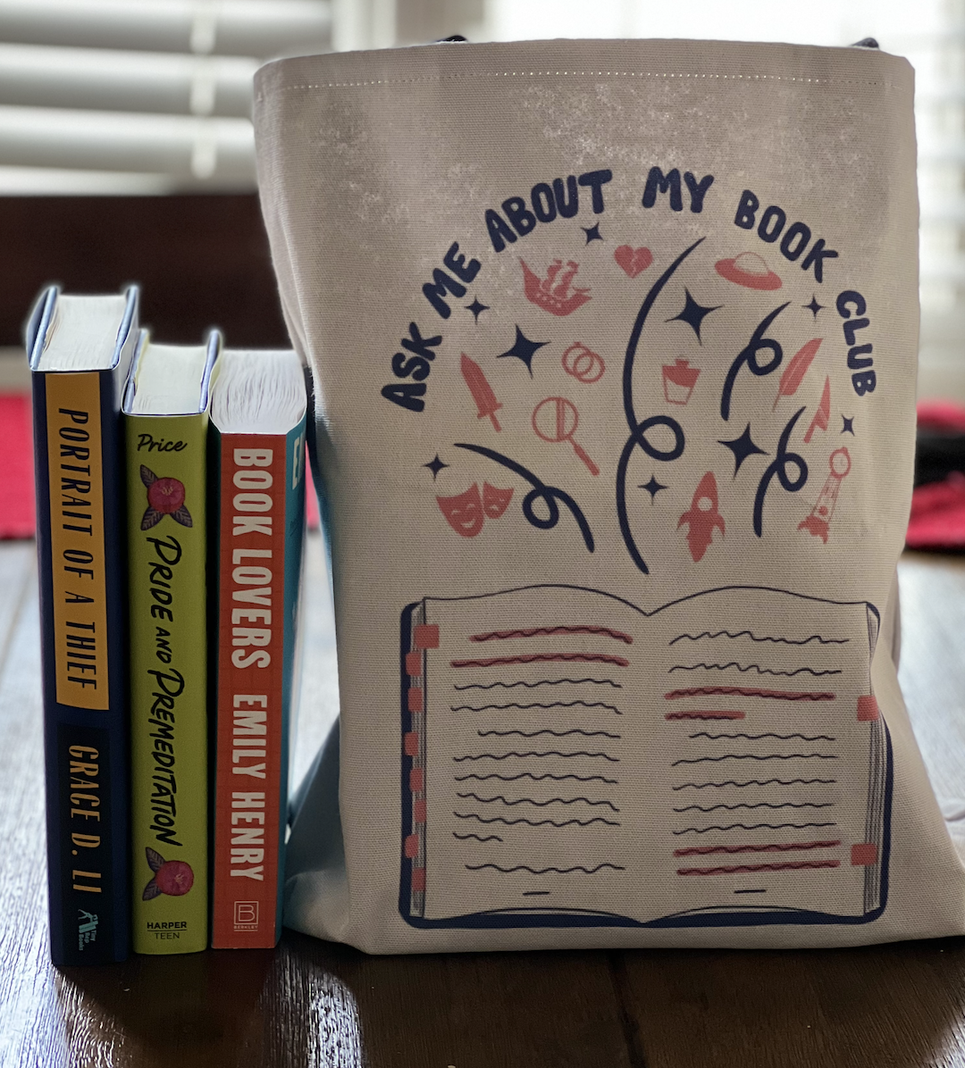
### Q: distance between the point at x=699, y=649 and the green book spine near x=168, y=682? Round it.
Roughly 21 cm.

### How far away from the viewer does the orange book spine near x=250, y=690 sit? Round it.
Roughly 76 cm.

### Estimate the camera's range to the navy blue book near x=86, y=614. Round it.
Roughly 74 cm.

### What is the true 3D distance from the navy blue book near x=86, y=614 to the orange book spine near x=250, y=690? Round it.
Roughly 7 cm.

